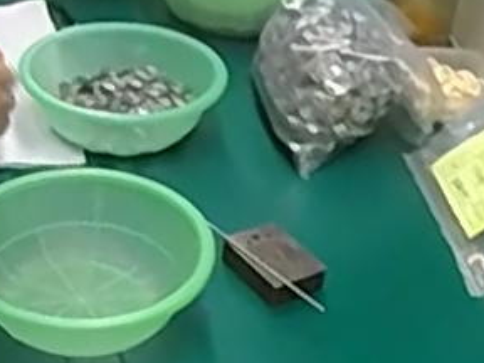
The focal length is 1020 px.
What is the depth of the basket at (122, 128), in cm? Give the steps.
Edge pixels: (18, 80), (228, 80)
Real span ≈ 17.4 cm
Span in the image = 228 - 18 = 210 px
Depth = focal length × real span / span in the image = 1020 × 17.4 / 210 = 84.5 cm
